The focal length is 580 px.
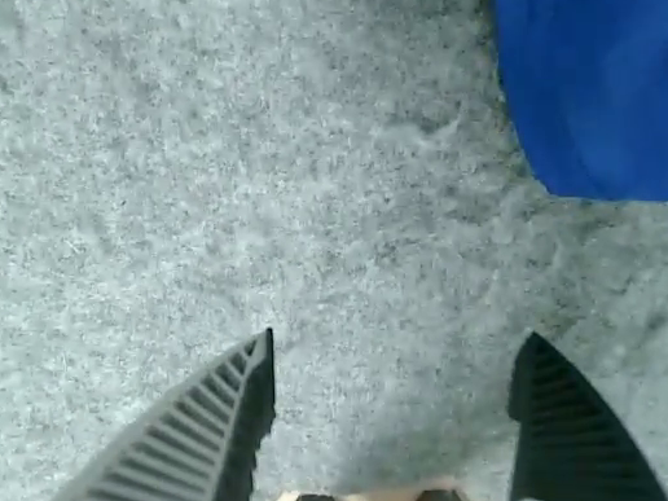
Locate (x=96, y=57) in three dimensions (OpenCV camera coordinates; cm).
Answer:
(-7.0, -5.6, 17.1)

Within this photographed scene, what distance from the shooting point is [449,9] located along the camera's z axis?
0.557ft

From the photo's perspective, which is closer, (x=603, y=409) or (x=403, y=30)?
(x=603, y=409)

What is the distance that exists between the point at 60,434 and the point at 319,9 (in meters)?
0.18

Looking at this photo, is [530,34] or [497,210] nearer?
[530,34]

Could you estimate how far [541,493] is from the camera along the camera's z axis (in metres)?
0.08

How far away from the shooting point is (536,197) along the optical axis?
0.19m

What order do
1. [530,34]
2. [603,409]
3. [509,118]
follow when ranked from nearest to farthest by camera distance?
[603,409], [530,34], [509,118]

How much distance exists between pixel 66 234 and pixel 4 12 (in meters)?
0.07

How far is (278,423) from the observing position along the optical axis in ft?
0.72

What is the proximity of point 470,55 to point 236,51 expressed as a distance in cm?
6.9

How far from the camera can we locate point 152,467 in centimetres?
8.7

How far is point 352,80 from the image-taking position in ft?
0.58

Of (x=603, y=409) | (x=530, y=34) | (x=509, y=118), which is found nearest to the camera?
(x=603, y=409)

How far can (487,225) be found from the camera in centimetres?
19.7

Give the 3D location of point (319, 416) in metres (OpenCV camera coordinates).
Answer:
(-0.006, 0.063, 0.220)

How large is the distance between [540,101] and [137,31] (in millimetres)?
115

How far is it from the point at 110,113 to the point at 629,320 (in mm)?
191

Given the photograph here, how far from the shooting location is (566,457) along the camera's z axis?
8.9cm

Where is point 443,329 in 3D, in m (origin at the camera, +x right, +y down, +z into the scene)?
(0.039, 0.028, 0.210)

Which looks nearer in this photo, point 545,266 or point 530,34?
point 530,34

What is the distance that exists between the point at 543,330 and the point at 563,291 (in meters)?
0.02

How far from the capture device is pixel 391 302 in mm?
203
